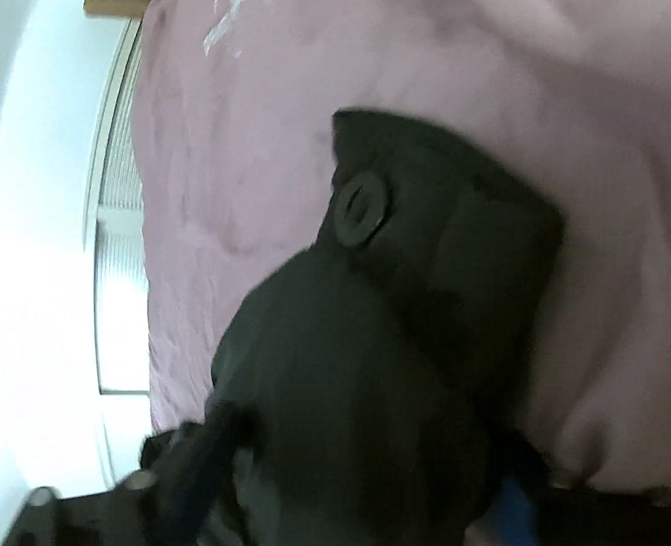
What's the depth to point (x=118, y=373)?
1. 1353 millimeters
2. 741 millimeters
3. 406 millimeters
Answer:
1
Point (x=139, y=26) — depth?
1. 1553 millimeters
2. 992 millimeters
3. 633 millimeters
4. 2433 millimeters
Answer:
2
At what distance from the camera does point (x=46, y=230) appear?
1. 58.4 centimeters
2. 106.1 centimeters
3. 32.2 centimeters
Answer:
2
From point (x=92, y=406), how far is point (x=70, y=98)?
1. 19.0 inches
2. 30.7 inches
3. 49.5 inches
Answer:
3
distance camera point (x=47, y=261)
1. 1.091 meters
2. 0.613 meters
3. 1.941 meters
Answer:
1
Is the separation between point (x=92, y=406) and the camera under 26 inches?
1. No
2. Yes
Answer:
1
